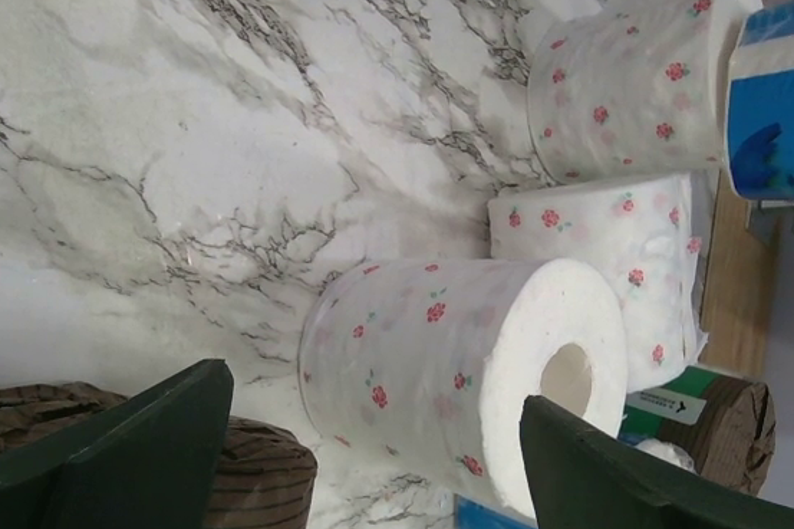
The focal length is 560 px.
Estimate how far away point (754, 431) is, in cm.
38.5
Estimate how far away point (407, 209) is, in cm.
31.6
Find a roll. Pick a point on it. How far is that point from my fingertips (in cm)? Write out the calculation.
Where the fingertips would meet: at (360, 409), depth ≈ 14.9 cm
Roll: at (424, 360), depth ≈ 21.6 cm
Ahead = object depth - fingertip depth = 21.6 - 14.9 = 6.7 cm
Right of the fingertips ≈ 2.2 cm
Down from the fingertips ≈ -1.1 cm
Total distance = √(ahead² + right² + down²) = √(6.7² + 2.2² + (-1.1)²) = 7.1 cm
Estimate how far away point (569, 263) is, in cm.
22.1
